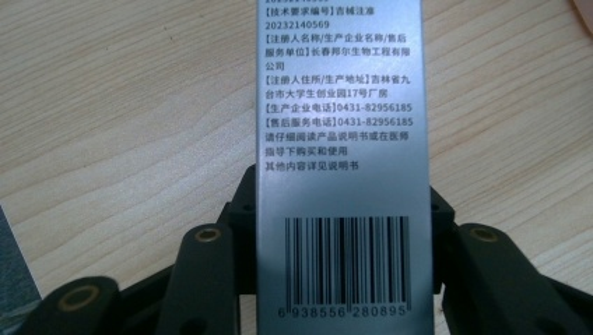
| range to the grey carton | 7.1 centimeters |
